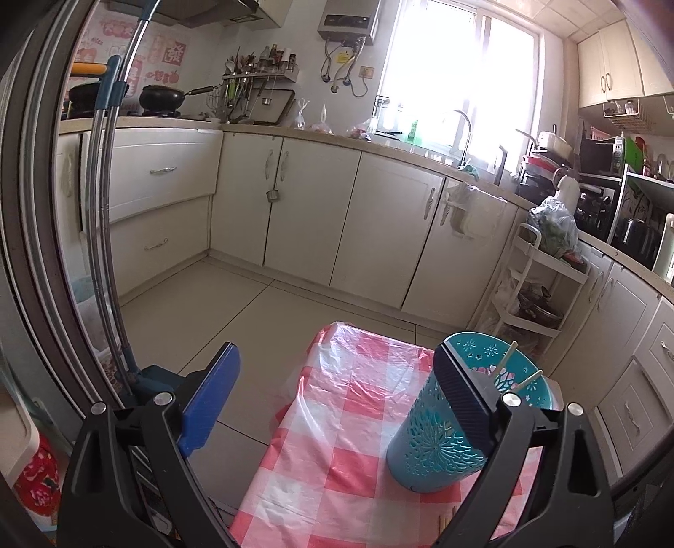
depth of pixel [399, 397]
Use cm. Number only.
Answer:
33.4
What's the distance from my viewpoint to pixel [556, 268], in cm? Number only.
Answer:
72.7
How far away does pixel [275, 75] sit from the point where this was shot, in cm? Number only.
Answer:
128.0
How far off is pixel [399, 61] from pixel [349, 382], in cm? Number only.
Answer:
184.7
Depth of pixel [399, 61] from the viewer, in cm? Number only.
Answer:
125.2
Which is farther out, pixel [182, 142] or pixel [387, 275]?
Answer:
pixel [387, 275]
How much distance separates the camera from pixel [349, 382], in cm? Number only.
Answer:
34.2
